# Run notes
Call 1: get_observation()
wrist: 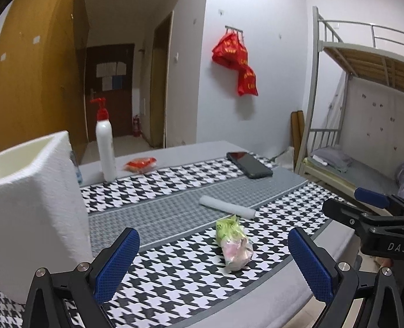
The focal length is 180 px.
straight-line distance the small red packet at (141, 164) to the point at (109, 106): 359 centimeters
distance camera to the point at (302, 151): 133 centimeters
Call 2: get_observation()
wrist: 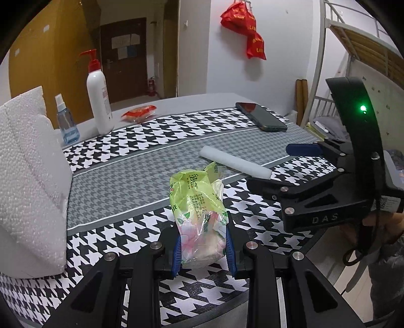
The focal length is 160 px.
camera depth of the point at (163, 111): 37 centimeters
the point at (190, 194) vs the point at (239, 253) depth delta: 3 centimeters
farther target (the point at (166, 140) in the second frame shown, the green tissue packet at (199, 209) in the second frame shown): the point at (166, 140) in the second frame shown
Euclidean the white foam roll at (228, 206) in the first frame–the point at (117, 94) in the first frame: 382 centimeters
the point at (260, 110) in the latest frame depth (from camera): 38 centimeters
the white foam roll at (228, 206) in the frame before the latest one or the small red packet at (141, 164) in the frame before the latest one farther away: the small red packet
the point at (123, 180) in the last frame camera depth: 19 centimeters
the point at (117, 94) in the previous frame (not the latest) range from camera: 327 centimeters
